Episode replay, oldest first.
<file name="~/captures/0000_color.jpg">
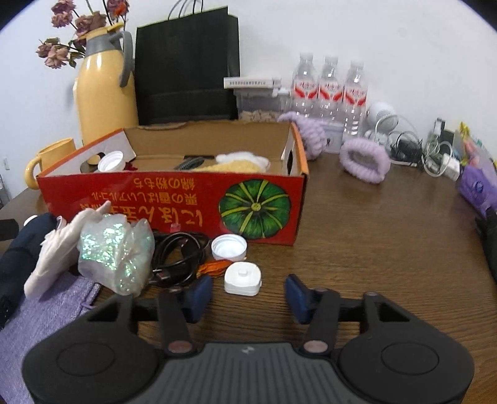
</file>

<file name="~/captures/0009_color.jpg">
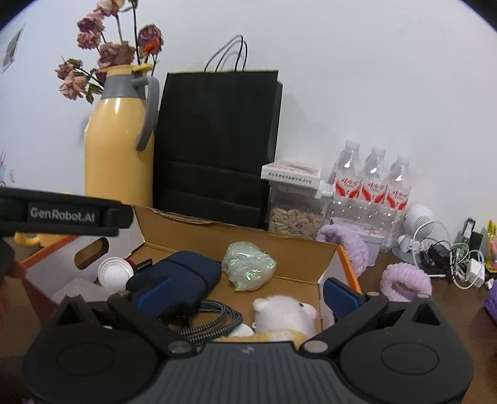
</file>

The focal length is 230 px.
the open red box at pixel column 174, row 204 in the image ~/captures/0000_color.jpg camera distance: 19.3 cm
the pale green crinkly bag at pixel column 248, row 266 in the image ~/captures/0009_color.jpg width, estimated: 6.4 cm
